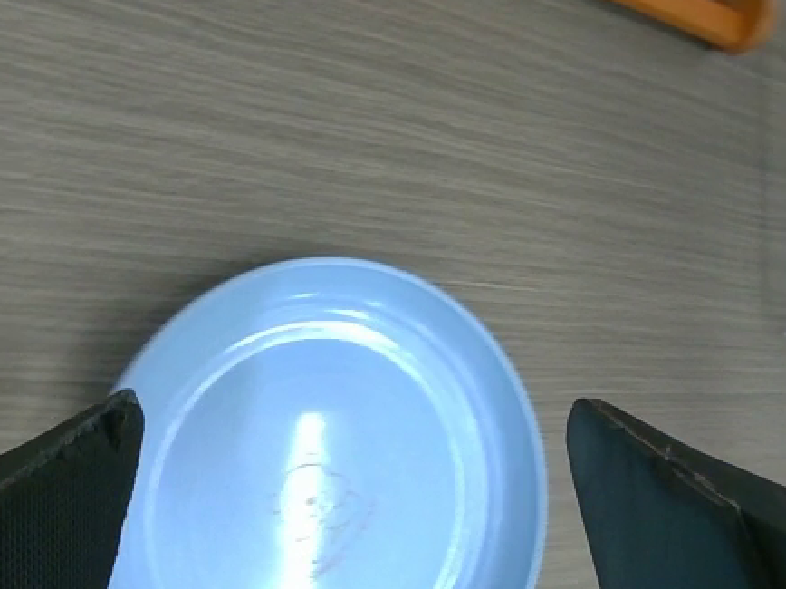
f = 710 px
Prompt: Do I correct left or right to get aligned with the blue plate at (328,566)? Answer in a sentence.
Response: The answer is left.

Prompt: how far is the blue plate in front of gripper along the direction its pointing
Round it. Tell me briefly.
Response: Something like 3 centimeters.

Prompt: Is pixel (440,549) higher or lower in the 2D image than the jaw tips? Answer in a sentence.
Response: In the 2D image, pixel (440,549) appears lower than the jaw tips.

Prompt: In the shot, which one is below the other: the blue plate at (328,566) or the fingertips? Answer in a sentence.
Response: The blue plate at (328,566) appears below the fingertips in the shot.

